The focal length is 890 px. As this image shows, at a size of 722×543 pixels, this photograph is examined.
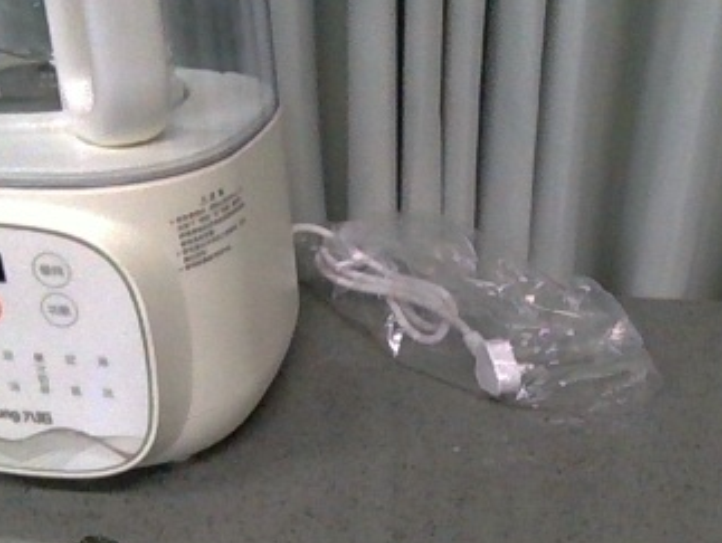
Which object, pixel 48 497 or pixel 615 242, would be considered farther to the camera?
pixel 615 242

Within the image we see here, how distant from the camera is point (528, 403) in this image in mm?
517

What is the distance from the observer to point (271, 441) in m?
0.492

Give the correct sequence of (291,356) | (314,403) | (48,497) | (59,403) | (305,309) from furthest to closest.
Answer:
(305,309) → (291,356) → (314,403) → (48,497) → (59,403)

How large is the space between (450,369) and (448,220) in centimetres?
13.4

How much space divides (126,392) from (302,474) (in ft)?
0.361

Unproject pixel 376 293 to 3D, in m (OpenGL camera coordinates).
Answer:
(0.011, -0.016, -0.607)

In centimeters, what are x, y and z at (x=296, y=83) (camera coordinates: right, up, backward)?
(-4.3, 12.5, -61.8)

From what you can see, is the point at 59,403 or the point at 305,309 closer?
the point at 59,403

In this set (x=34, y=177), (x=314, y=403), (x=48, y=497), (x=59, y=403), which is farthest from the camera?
(x=314, y=403)

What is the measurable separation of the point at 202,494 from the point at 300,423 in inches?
3.13

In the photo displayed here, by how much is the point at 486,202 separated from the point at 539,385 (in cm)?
18.2

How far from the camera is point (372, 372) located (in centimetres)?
56.1

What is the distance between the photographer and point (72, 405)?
1.347 feet

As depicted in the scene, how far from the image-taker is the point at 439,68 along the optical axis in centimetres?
60.6

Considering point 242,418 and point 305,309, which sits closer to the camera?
point 242,418

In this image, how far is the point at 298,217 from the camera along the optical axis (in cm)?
67.5

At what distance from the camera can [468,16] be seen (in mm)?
584

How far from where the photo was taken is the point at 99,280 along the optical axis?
1.254 ft

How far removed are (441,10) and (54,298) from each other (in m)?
0.325

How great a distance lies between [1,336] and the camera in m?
0.400

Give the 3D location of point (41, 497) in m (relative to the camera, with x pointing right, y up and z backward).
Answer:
(-0.163, -0.115, -0.451)

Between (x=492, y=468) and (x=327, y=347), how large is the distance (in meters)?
0.162
